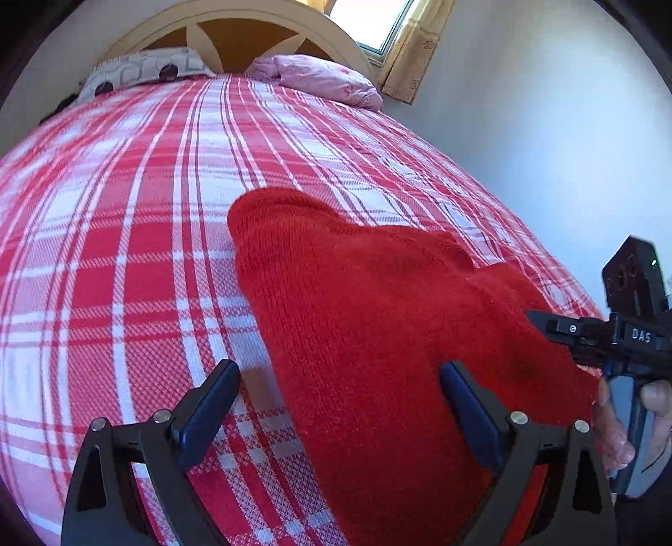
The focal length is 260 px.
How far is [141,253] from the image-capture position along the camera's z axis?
13.1 cm

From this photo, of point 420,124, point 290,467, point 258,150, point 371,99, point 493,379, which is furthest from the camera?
point 420,124

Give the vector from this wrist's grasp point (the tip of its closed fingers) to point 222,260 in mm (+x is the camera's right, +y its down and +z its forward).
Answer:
(-76, -54, 26)

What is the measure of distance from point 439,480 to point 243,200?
0.179 metres

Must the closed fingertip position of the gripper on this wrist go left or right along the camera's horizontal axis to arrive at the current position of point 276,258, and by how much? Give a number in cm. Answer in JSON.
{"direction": "left", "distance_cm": 3.0}

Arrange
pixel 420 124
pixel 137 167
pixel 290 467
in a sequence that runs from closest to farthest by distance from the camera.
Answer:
pixel 290 467 → pixel 137 167 → pixel 420 124

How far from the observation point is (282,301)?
0.111 metres

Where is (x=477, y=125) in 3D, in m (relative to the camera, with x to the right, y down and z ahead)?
(0.968, -1.148, 1.347)

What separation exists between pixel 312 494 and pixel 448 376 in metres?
0.082

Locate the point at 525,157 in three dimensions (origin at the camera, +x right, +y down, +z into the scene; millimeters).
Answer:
(1126, -798, 1103)

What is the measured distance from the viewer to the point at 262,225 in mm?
131

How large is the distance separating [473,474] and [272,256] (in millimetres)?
143

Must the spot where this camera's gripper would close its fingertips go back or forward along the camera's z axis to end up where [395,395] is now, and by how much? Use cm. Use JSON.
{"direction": "back", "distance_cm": 3.6}

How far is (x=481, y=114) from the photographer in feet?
4.234

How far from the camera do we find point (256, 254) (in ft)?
0.403

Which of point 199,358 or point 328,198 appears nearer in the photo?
point 199,358

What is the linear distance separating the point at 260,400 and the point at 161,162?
0.822 ft

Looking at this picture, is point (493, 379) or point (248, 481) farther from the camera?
point (493, 379)

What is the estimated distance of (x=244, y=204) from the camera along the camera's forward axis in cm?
14.2

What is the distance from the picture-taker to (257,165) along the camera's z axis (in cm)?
25.4

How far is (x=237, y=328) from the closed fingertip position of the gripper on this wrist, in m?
0.056

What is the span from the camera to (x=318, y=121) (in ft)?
1.582

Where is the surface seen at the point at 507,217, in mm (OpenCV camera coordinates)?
(438, -189, 549)

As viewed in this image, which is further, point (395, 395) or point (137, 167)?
point (137, 167)

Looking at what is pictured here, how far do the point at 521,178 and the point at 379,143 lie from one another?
1.244 metres

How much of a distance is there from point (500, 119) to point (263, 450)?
194.8 cm

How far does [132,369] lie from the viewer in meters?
0.092
